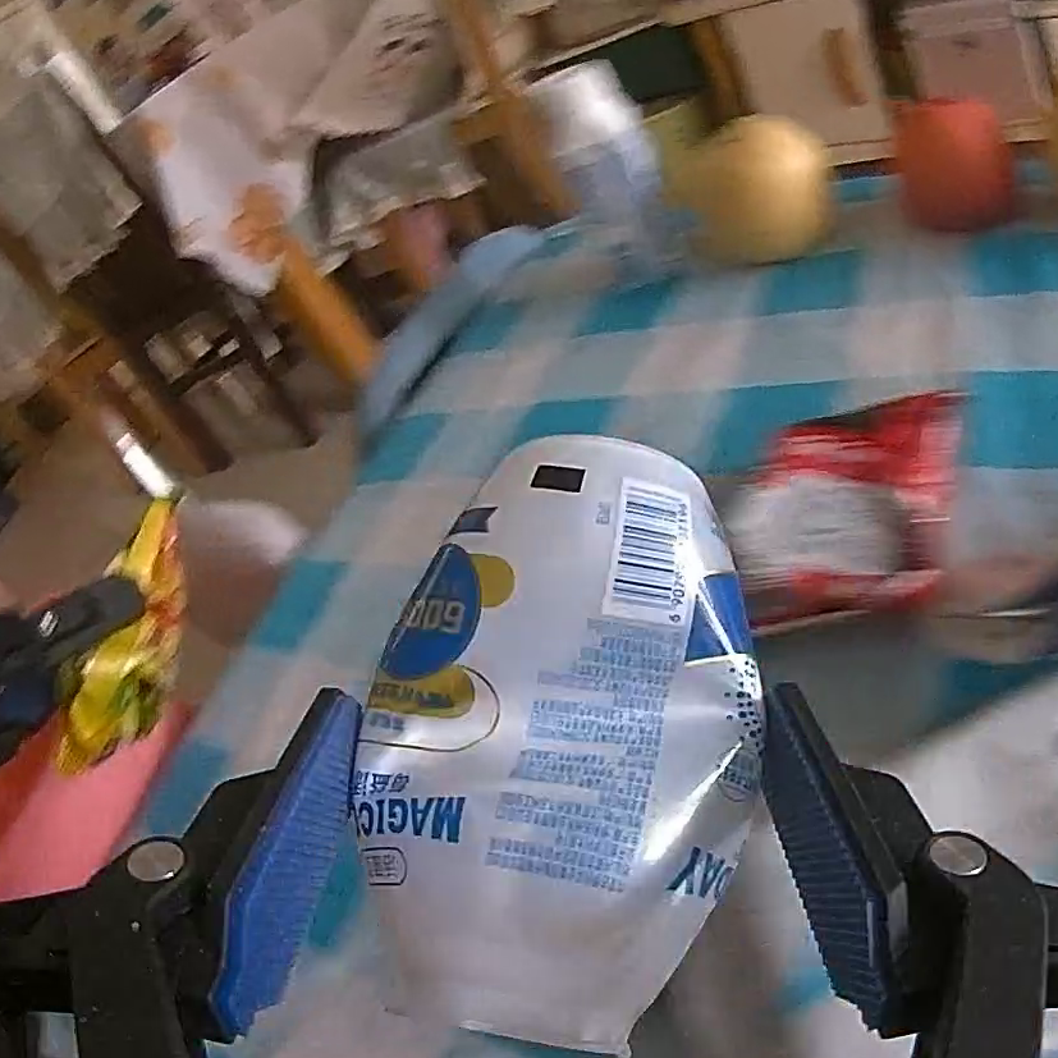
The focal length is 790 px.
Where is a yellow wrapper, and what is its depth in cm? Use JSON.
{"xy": [124, 682], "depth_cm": 22.4}
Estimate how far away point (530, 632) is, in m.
0.11
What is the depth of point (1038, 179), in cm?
36.3
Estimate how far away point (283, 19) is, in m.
1.16
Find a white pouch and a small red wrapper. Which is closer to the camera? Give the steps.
White pouch: at (558, 763), depth ≈ 10.3 cm
Small red wrapper: at (834, 526), depth ≈ 24.9 cm
Compare the depths: 10.3 < 24.9
Closer: white pouch
